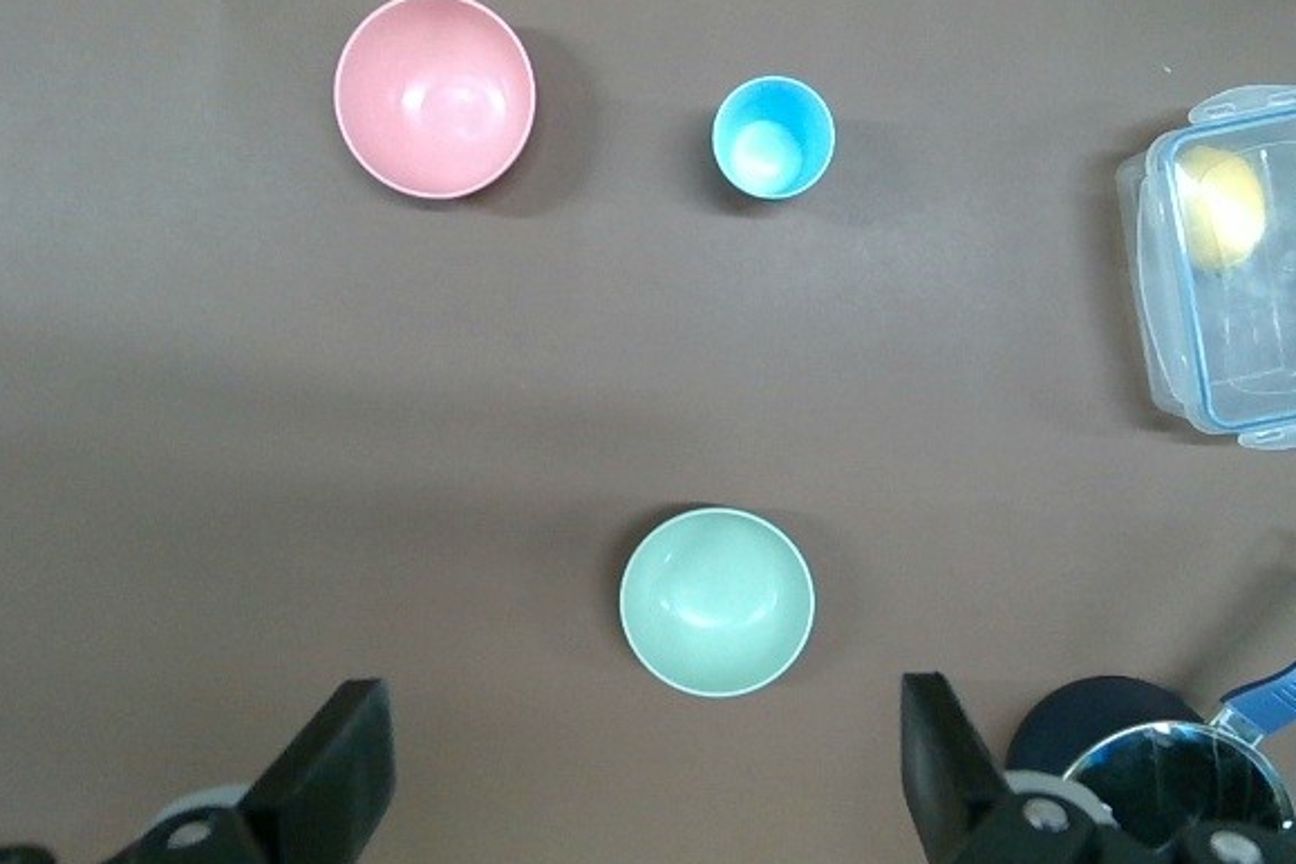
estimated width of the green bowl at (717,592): 5 inches.
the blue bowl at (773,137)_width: 3 inches.
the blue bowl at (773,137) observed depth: 24 inches.
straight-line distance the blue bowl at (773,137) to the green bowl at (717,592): 13 inches.
